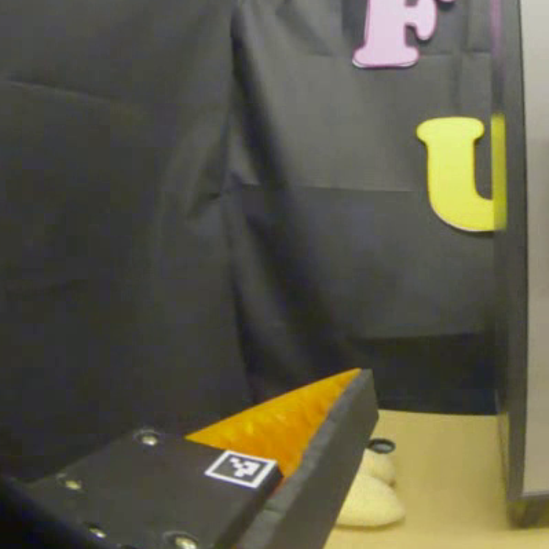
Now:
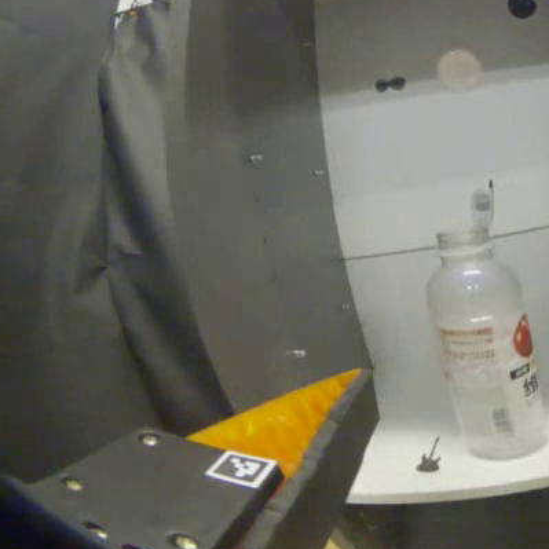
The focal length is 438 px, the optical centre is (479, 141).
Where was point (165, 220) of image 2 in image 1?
[292, 155]
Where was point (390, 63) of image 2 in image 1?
out of view
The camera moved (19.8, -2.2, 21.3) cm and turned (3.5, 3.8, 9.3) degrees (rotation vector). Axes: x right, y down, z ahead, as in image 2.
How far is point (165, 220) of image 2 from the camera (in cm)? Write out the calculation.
Match in image 1: (292, 155)
Lens distortion: too large to triangulate
Depth ≈ 83.8 cm
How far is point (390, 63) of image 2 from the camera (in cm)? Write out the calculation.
Match in image 1: out of view, so can't triangulate
Depth ≈ 58.5 cm
